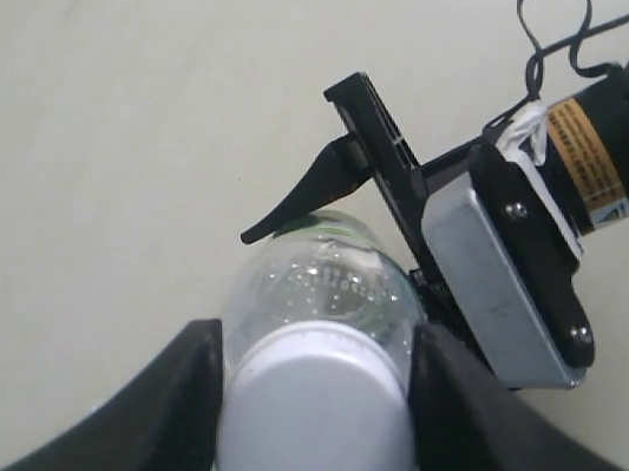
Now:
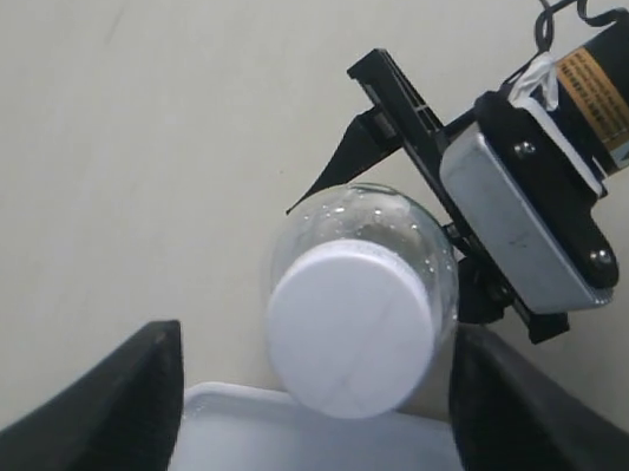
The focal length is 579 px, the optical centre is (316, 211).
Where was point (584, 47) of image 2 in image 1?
[574, 98]
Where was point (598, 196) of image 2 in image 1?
[580, 263]
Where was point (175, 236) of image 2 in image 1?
[116, 242]
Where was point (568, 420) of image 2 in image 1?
on the gripper
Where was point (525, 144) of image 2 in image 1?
[518, 206]
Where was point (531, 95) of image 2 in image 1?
[521, 146]
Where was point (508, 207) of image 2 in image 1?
[492, 271]
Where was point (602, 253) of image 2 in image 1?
[583, 330]
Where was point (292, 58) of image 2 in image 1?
[261, 63]
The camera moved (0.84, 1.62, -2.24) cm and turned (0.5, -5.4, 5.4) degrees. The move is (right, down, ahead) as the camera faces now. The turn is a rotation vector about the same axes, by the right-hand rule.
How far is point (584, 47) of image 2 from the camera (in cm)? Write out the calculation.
Same point in image 1: (574, 98)
Lens distortion: small
Without the rotation = (574, 98) rotated by (-0.5, 5.4, -5.4) degrees = (629, 71)
Shift in x = 629 − 584 = 45 px
Pixels from centre = 629 − 316 = 313 px
Depth = (focal length × move right − pixels from centre × move ahead) / shift = (579 × 0.84 − 313 × (-2.24)) / 45 = (486.36 − (-701.12)) / 45 = 1187.48 / 45 = 26.4 cm
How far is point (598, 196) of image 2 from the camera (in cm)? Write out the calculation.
Same point in image 1: (580, 263)
Lens distortion: small
Without the rotation = (580, 263) rotated by (-0.5, 5.4, -5.4) degrees = (653, 242)
Shift in x = 653 − 598 = 55 px
Pixels from centre = 653 − 316 = 337 px
Depth = (focal length × move right − pixels from centre × move ahead) / shift = (579 × 0.84 − 337 × (-2.24)) / 55 = (486.36 − (-754.88)) / 55 = 1241.24 / 55 = 22.6 cm
